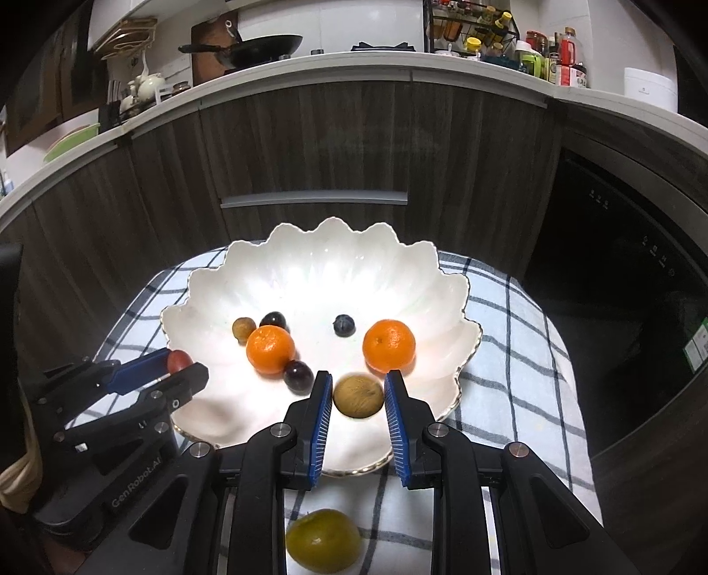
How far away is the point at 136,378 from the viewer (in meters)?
0.13

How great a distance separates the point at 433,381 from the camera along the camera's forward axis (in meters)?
0.20

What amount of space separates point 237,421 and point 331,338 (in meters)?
0.12

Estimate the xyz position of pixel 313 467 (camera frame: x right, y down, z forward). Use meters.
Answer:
(-0.012, 0.045, 0.065)

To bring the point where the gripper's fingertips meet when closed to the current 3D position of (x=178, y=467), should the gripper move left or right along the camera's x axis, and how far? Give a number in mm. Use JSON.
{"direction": "left", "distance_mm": 49}

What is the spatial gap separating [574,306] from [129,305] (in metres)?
0.88

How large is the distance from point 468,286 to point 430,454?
181mm

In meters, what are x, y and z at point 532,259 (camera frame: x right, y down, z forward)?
(0.526, -0.136, 0.690)

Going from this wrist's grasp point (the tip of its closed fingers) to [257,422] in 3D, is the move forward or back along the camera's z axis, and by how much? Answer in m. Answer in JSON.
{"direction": "forward", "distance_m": 0.070}

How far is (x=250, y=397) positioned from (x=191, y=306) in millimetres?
113

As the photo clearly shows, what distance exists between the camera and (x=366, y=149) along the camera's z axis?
1.989 ft

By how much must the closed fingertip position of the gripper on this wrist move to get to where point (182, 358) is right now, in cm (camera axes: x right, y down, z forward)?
(-11.0, -0.3, 1.3)

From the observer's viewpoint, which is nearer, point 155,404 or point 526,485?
point 526,485

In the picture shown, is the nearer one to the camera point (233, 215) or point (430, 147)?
point (430, 147)

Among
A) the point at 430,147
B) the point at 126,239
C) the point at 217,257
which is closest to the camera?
the point at 217,257

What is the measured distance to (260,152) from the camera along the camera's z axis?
630mm

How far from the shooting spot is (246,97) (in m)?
0.52

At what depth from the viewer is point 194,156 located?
2.081ft

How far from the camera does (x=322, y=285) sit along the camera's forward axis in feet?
1.04

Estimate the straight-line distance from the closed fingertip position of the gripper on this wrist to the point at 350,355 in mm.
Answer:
123

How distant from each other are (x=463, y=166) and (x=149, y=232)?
1109 mm

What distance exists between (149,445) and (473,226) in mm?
809

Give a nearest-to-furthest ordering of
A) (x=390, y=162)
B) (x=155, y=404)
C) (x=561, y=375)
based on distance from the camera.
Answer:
(x=155, y=404)
(x=561, y=375)
(x=390, y=162)

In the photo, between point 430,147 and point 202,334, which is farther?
point 430,147

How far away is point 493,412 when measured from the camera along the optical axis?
0.20 metres

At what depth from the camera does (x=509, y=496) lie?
0.05 metres

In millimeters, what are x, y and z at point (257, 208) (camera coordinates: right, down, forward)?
(-304, -293, 754)
